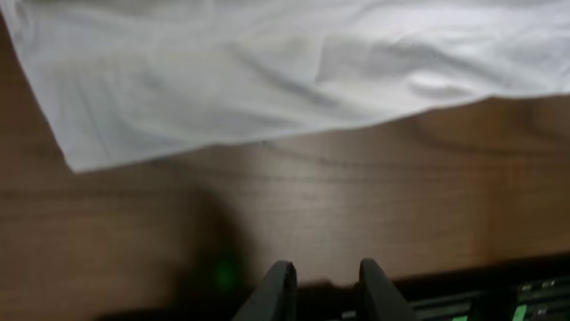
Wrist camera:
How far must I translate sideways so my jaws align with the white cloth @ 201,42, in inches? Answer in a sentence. The lateral move that lines the hand up with the white cloth @ 201,42 is 2.4in left.
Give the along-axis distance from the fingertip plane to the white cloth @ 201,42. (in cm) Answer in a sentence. Counting only the direction the gripper points, the white cloth @ 201,42 is ahead of the jaw tips by 13.3cm.
